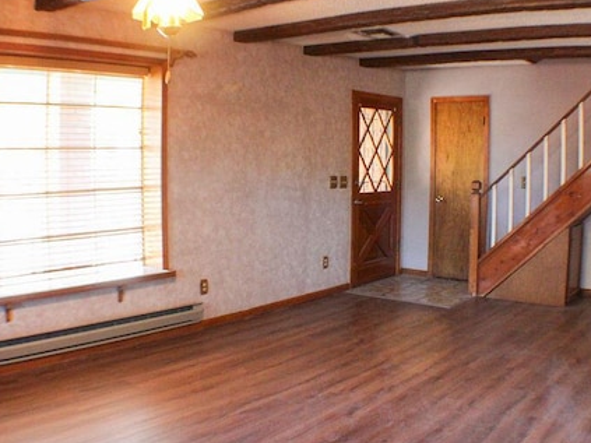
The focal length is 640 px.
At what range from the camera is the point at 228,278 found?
5661 mm

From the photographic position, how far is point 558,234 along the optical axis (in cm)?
619

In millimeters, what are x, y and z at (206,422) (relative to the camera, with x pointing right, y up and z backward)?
(-490, -1106, -3531)

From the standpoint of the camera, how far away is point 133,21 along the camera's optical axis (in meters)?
4.82

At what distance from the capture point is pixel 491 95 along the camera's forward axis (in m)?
7.08

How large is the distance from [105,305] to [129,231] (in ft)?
2.08

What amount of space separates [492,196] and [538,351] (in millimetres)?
2598

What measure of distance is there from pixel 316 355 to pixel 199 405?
1.20 m

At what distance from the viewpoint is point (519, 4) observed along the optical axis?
3.94 m

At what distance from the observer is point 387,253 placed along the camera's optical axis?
7.72m

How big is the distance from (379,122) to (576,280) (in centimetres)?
278

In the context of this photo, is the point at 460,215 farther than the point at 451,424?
Yes

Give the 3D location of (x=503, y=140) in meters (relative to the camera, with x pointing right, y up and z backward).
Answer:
(2.34, 0.91, -7.06)

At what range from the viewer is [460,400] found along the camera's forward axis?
386 cm

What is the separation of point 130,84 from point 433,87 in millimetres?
3891

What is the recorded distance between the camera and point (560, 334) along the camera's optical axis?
525 cm

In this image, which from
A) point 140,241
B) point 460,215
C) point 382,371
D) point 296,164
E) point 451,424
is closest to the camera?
point 451,424

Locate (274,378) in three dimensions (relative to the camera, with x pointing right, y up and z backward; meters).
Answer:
(-0.14, -1.04, -4.25)

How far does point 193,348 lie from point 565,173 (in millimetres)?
4198

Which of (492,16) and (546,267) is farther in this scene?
(546,267)

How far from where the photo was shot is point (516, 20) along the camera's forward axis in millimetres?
4595

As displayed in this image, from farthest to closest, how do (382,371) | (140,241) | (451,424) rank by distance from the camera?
(140,241) → (382,371) → (451,424)

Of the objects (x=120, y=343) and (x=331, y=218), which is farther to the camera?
(x=331, y=218)
